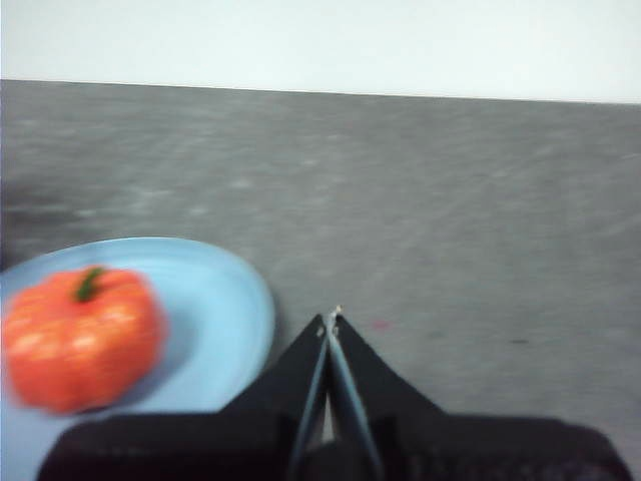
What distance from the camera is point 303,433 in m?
0.08

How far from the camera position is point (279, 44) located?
28.21 inches

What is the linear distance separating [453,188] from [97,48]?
0.65m

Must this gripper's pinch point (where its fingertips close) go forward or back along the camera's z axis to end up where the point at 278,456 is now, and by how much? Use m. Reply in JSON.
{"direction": "back", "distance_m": 0.076}

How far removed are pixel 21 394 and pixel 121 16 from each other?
0.69m

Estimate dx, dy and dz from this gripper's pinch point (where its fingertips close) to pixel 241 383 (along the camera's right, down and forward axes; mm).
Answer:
(-47, 53, 113)

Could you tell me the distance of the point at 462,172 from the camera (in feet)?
1.61

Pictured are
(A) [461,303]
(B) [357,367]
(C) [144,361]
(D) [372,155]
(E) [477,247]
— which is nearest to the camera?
(B) [357,367]

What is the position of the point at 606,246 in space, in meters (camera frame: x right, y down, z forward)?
(0.229, 0.006, 0.375)

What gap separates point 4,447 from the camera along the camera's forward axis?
0.22 meters

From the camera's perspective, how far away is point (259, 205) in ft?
1.41

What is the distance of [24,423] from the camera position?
23.6 centimetres

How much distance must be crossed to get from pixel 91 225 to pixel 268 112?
332mm

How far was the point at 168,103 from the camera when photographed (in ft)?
2.25

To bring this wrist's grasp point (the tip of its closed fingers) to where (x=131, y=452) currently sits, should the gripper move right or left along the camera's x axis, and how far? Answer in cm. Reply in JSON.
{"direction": "left", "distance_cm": 2.2}

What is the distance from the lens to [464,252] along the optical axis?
0.37 metres

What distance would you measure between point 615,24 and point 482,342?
592 mm

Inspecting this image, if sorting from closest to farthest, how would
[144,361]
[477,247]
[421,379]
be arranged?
[144,361] < [421,379] < [477,247]

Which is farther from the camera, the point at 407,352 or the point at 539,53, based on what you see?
the point at 539,53

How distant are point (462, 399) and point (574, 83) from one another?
621mm

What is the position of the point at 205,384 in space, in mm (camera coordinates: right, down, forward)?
(-70, 83, 258)

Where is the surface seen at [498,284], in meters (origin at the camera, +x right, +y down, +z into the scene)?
(0.125, 0.033, 0.334)

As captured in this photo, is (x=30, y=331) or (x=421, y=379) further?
(x=421, y=379)

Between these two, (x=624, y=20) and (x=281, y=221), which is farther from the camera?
(x=624, y=20)

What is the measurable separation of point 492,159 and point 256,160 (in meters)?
0.27

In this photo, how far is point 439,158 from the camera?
52.1 centimetres

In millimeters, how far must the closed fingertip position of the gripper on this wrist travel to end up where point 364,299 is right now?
190
